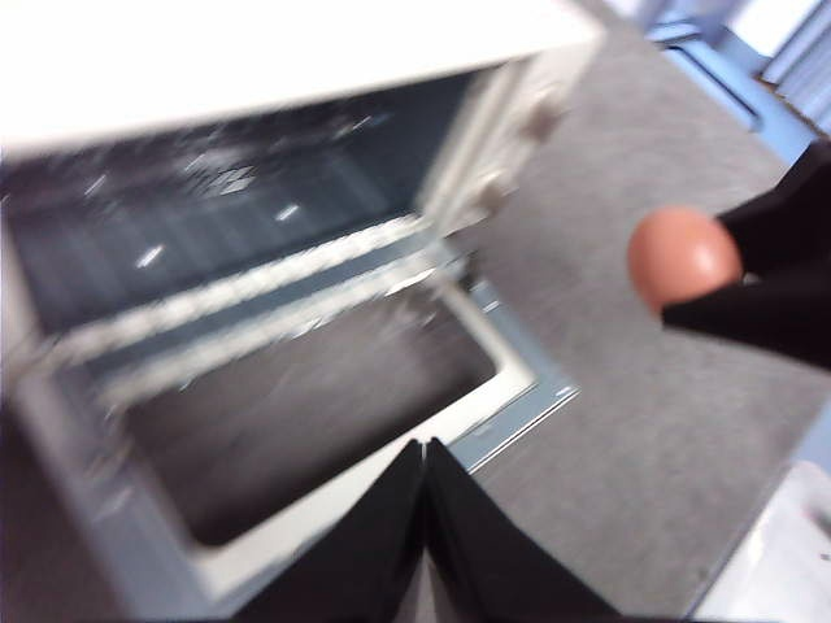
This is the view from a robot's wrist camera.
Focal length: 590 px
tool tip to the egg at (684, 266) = 5.8 inches
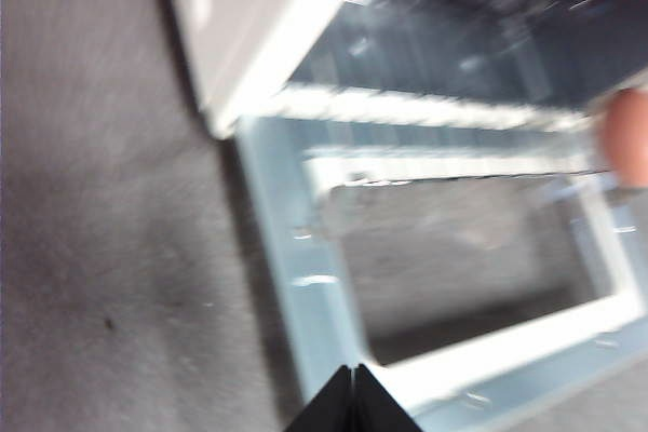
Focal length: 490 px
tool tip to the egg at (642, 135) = 11.1 inches
